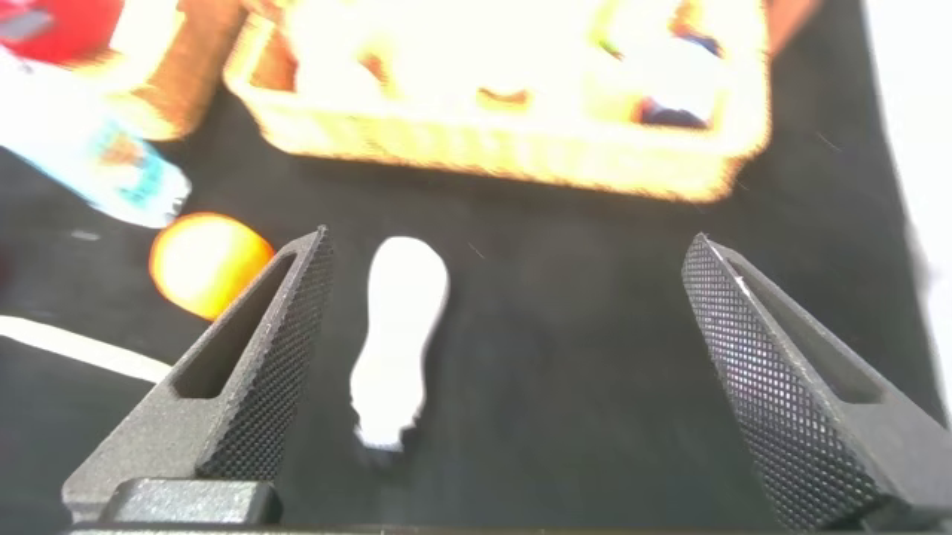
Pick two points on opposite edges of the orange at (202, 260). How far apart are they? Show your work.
True size ~ 7.0 cm
Edges: (168, 298), (239, 221)
Size in the image = sqrt((239 - 168)**2 + (298 - 221)**2) = 105 px
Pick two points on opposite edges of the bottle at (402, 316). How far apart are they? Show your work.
True size ~ 14.5 cm
Edges: (379, 450), (416, 239)
Size in the image = sqrt((416 - 379)**2 + (450 - 239)**2) = 214 px
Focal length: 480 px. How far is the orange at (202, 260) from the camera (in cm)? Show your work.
Depth = focal length * true size / size in the image = 480 * 7.0 / 105 = 32.0 cm
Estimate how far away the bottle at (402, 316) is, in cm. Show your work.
Depth = focal length * true size / size in the image = 480 * 14.5 / 214 = 32.5 cm
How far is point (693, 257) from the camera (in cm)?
12.4
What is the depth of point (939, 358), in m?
0.32
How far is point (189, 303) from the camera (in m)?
0.33
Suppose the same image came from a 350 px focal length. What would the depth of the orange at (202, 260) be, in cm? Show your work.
Depth = focal length * true size / size in the image = 350 * 7.0 / 105 = 23.3 cm
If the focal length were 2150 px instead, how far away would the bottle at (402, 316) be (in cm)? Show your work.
Depth = focal length * true size / size in the image = 2150 * 14.5 / 214 = 145.7 cm
